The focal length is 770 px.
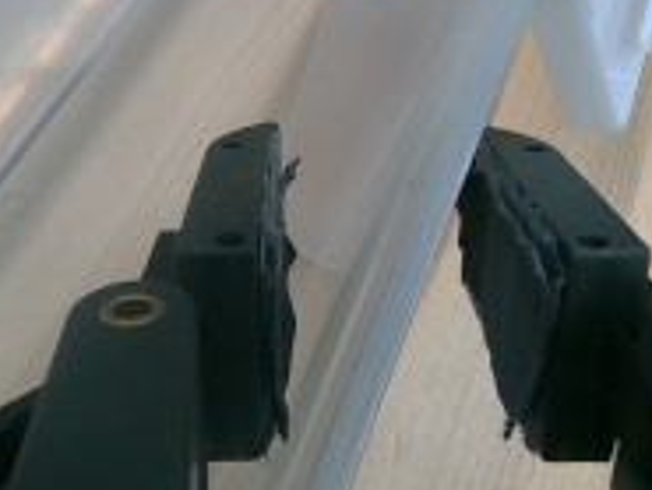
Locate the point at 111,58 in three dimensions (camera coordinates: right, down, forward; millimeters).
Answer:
(-55, -48, 194)

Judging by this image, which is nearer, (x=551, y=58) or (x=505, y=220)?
(x=505, y=220)

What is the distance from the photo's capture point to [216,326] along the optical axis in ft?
0.26

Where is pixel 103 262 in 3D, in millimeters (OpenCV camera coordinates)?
(-50, 4, 174)

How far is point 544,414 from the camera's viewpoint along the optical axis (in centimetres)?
8.2

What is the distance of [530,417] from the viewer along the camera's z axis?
8.6 centimetres

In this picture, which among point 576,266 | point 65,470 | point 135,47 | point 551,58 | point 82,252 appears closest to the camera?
point 65,470

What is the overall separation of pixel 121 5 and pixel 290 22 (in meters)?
0.04

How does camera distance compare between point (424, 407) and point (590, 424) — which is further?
point (424, 407)

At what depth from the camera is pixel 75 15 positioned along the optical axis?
0.643 feet

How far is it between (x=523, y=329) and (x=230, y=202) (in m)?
0.04

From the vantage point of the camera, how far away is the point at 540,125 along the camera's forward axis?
0.691 feet

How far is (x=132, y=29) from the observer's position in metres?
0.20

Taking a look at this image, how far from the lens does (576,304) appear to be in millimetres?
77

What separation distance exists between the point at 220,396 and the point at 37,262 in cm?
10.5

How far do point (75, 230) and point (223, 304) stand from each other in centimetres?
10.8

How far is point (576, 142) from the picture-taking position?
21.0cm

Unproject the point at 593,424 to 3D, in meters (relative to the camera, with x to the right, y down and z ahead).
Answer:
(0.029, 0.019, 0.083)

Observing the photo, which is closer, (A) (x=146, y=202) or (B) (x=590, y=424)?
(B) (x=590, y=424)

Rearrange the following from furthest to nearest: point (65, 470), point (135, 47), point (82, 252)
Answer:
point (135, 47) > point (82, 252) > point (65, 470)

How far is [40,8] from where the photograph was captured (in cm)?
19.5

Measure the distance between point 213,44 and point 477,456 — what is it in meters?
0.12

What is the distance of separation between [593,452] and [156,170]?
0.13 metres
